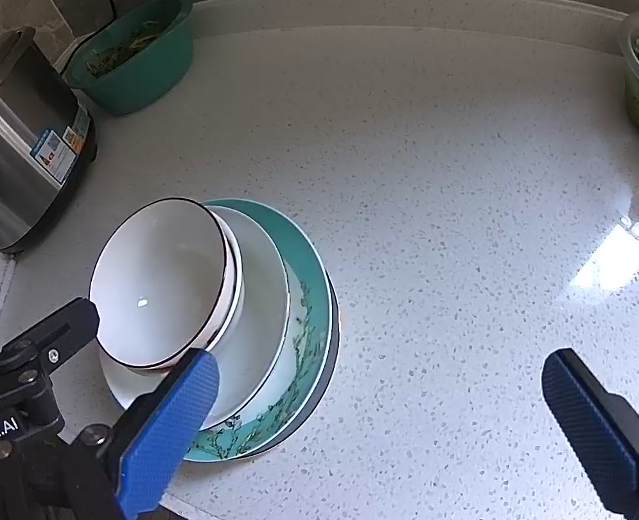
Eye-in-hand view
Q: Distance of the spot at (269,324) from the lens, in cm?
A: ~23.4 cm
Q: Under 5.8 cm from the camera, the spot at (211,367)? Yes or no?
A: No
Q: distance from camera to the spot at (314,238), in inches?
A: ~13.2 in
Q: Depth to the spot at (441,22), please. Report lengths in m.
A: ~0.407 m
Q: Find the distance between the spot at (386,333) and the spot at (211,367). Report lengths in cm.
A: ~19.2 cm
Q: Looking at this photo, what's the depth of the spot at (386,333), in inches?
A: ~11.2 in
